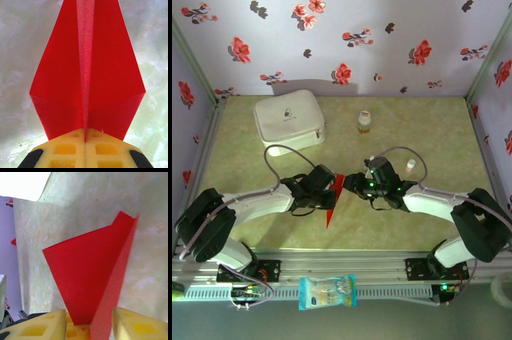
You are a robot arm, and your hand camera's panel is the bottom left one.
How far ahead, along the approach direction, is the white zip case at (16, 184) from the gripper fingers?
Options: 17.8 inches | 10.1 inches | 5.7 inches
10.1 inches

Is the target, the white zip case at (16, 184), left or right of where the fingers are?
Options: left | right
left

